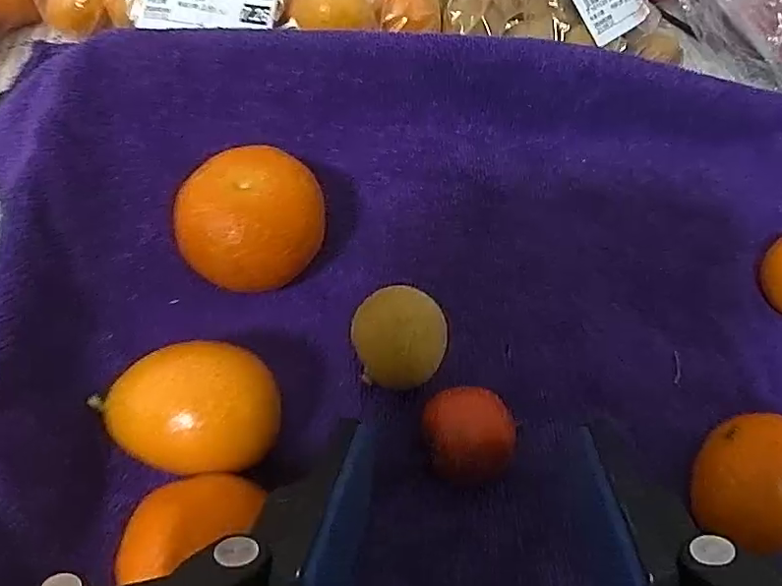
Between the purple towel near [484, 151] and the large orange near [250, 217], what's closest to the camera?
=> The large orange
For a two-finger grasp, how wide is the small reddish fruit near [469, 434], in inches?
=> 0.9 in
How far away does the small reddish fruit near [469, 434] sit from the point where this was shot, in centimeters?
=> 14.0 cm
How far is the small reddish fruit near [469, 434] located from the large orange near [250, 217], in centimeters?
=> 7.5 cm
